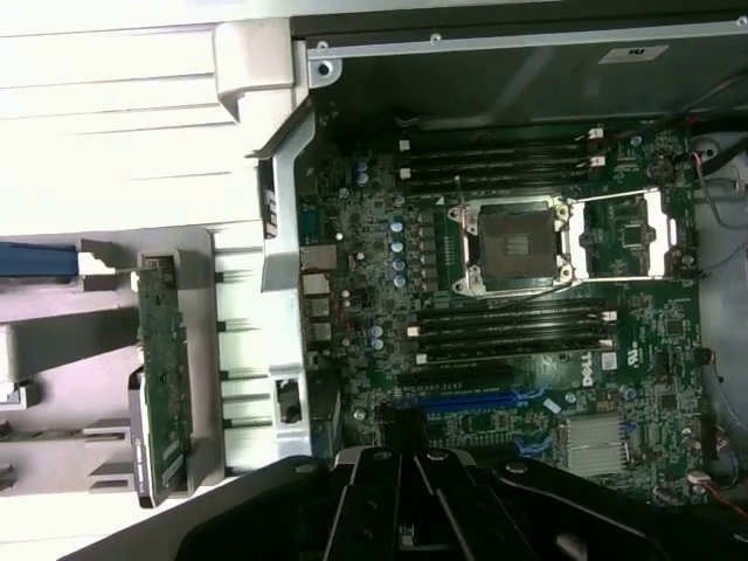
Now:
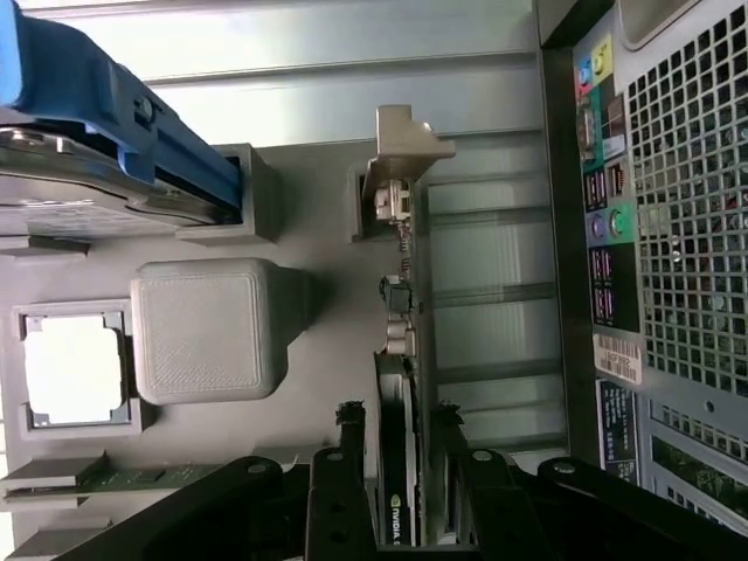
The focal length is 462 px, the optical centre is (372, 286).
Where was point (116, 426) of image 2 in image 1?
[11, 404]
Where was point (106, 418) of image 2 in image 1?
[5, 400]
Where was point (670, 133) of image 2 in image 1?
hidden
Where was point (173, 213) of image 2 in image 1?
[20, 285]
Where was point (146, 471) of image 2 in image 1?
[30, 432]
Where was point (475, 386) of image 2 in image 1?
[244, 382]
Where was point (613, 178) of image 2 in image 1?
hidden
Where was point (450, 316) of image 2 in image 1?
[228, 337]
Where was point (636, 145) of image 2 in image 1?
hidden
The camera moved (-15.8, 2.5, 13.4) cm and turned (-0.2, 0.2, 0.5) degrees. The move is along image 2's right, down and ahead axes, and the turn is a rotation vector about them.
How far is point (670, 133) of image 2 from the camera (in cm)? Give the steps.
Same point in image 1: hidden, so can't triangulate
Depth ≈ 15.8 cm
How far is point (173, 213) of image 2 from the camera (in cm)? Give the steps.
Same point in image 1: (20, 285)
Lens distortion: small
Without the rotation = (20, 285) rotated by (0.2, -0.2, -0.5) degrees = (17, 286)
Parallax in x = 17 − 173 = -156 px
Pixels from centre = 17 − 372 = -355 px
Depth = (focal length × move right − pixels from centre × move ahead) ÷ parallax = (462 × (-15.8) − (-355) × 13.4) ÷ (-156) = (-7299.6 − (-4757)) ÷ (-156) = -2542.6 ÷ (-156) = 16.3 cm
